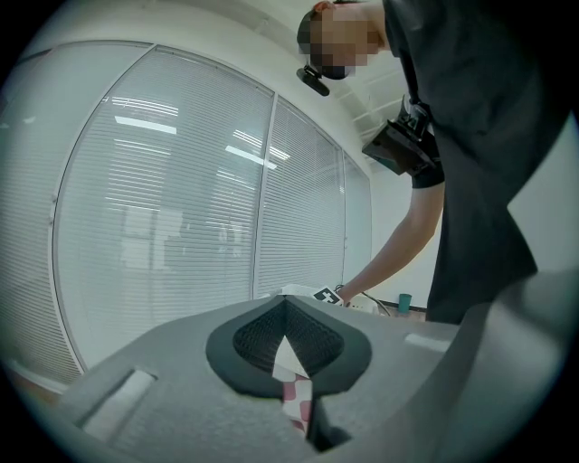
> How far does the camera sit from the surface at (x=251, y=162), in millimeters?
Approximately 813 mm
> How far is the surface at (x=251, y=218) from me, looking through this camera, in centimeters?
Approximately 80.6 cm
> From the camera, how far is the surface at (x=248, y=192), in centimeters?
Approximately 79.9 cm
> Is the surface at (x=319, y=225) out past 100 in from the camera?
No
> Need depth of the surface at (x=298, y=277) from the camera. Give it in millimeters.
Approximately 1018 mm
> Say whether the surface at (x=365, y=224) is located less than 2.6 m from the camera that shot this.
Yes
